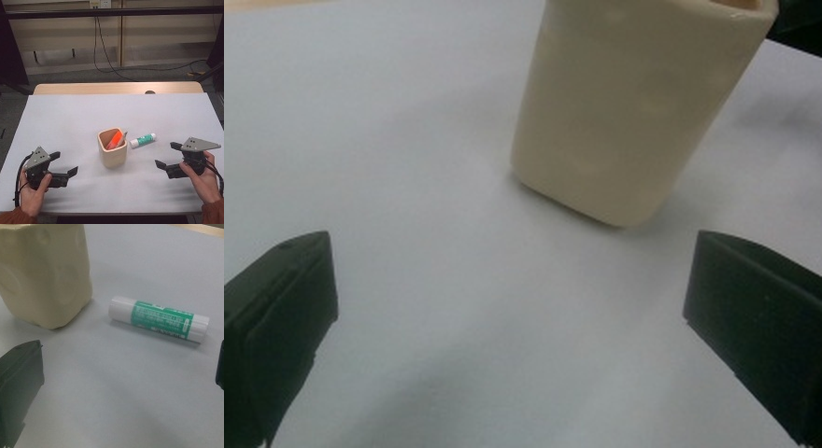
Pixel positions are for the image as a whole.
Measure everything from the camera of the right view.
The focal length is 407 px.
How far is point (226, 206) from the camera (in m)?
0.188
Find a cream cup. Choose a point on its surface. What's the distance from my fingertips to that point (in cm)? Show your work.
Where the fingertips would meet: pixel (503, 251), depth ~ 11.4 cm
Cream cup: pixel (634, 103), depth ~ 16.1 cm
Ahead = object depth - fingertip depth = 16.1 - 11.4 = 4.7 cm
Right of the fingertips ~ 5.6 cm
Down from the fingertips ~ -5.6 cm
Distance = sqrt(ahead**2 + right**2 + down**2) = sqrt(4.7**2 + 5.6**2 + (-5.6)**2) = 9.2 cm
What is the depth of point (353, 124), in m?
0.248
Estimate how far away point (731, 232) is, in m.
0.224
